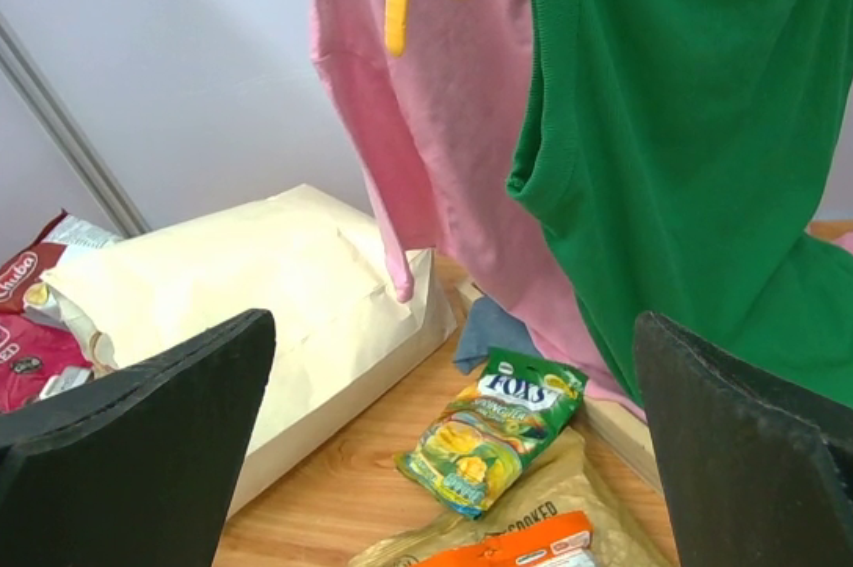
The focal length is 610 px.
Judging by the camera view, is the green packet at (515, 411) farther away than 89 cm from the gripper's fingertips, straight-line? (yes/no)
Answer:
no
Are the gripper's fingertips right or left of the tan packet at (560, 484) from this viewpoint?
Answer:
left
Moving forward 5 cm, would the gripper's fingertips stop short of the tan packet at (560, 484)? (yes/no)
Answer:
yes
